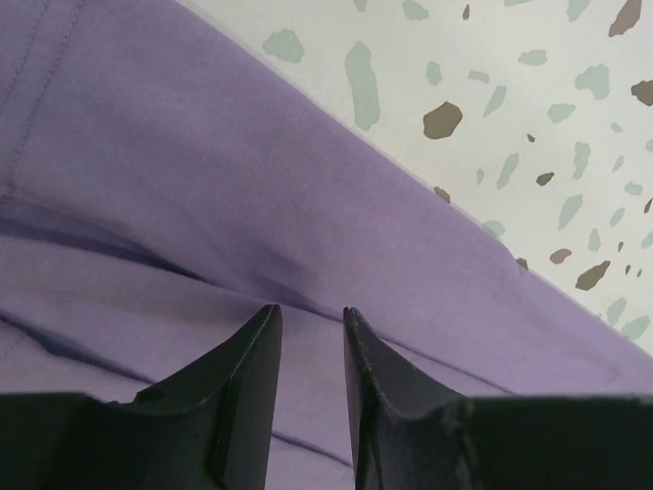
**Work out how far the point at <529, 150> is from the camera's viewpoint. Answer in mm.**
Roughly 188 mm.

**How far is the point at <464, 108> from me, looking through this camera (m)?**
That's 0.170 m.

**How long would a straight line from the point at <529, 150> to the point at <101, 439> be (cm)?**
20.0 cm

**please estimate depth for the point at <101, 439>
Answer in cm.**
3.7 cm.

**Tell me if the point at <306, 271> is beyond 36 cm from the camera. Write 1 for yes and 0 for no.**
0

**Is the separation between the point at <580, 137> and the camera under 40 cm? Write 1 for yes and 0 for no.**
1

